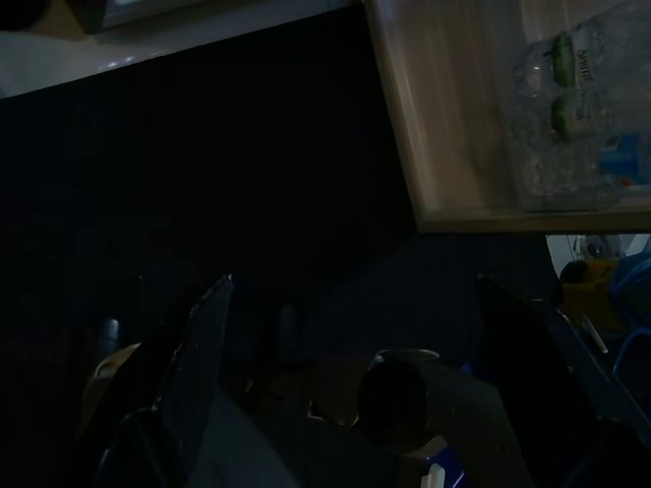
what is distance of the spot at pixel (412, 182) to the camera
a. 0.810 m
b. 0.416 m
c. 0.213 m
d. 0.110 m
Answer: a
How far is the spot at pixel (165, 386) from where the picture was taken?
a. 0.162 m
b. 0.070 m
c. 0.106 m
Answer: b
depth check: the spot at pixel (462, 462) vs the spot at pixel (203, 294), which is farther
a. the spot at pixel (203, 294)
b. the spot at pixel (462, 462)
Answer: b
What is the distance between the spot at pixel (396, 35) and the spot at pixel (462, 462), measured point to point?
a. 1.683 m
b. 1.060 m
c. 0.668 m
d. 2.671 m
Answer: c
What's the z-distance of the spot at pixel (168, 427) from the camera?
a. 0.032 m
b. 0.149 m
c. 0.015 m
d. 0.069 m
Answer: d
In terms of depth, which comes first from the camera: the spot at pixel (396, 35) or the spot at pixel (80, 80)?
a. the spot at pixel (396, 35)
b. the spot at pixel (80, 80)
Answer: b
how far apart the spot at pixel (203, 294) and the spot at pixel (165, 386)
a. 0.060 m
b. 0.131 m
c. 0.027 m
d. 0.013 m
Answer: c
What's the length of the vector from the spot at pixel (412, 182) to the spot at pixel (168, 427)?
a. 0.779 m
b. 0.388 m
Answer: a
